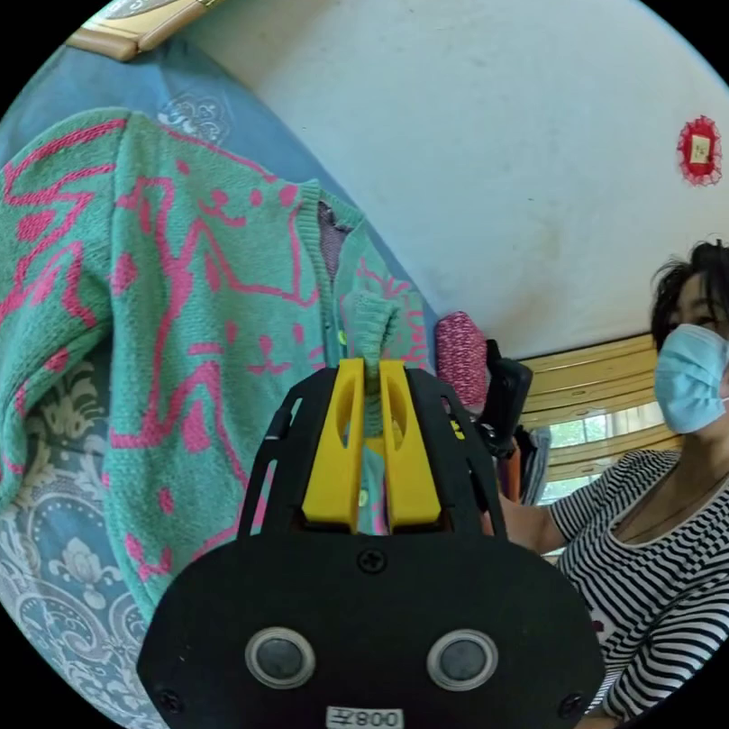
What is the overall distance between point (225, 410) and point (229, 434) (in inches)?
1.02

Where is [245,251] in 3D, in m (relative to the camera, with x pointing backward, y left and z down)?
(-0.294, 0.157, -0.148)

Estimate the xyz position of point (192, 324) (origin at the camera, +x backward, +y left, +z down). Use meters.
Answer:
(-0.204, 0.161, -0.038)

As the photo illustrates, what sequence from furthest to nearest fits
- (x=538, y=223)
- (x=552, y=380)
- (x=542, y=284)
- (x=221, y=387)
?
1. (x=552, y=380)
2. (x=542, y=284)
3. (x=538, y=223)
4. (x=221, y=387)

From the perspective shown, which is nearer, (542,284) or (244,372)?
(244,372)

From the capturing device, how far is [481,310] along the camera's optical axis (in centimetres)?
126.6

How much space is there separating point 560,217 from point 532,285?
0.436 m

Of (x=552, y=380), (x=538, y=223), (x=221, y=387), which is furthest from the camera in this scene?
(x=552, y=380)

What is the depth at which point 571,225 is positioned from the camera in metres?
0.646

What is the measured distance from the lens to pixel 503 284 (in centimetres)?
103.5

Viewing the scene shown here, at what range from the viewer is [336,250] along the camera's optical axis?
50.0cm

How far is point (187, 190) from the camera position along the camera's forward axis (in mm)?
194

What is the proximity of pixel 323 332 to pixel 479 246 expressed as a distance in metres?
0.753

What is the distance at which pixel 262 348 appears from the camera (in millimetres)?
298

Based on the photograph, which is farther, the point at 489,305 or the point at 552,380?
the point at 552,380

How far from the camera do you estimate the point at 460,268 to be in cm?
94.9

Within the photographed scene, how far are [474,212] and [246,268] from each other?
2.383ft

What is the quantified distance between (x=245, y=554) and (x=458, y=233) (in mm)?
945

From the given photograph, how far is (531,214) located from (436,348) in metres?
0.657

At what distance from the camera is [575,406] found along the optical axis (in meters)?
1.621

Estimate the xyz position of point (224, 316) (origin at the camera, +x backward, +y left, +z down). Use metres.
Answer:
(-0.245, 0.150, -0.052)

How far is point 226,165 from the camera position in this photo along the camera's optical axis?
247 mm
